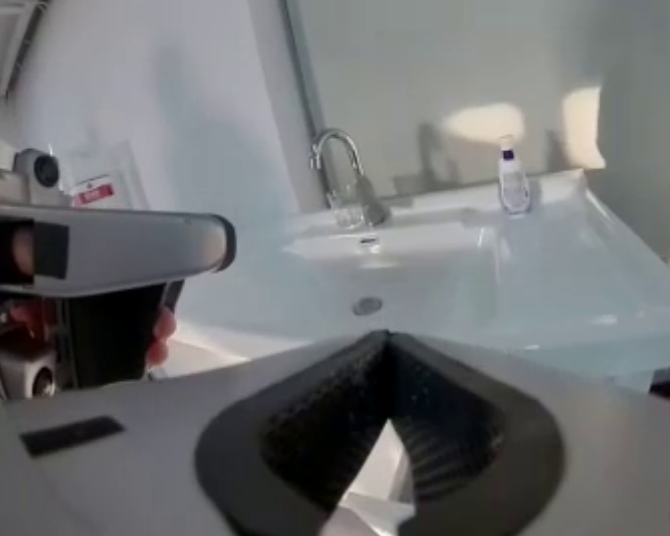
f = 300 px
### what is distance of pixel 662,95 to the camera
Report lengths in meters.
0.383 m.

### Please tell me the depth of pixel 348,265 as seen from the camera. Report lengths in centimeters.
72.0 cm.

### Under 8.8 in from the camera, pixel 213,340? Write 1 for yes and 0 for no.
0

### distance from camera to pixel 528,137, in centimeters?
61.2 cm.

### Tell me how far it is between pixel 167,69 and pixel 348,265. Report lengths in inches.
37.4 in.

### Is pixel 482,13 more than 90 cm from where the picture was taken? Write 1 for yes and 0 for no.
0

